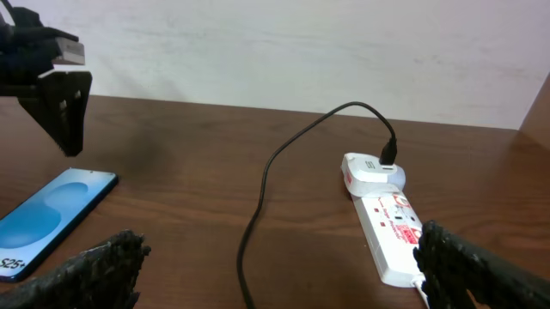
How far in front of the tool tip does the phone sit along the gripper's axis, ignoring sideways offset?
15.2 cm
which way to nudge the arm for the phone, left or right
left
